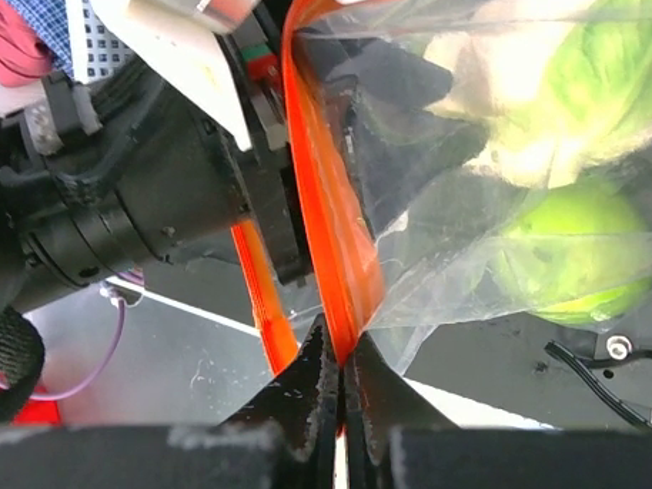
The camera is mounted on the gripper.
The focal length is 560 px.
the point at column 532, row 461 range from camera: 0.031 m
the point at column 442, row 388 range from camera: 0.414 m
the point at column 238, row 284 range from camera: 0.526 m
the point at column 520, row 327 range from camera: 0.364 m
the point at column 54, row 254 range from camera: 0.157 m
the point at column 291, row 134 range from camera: 0.132 m
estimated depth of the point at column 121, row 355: 0.702 m
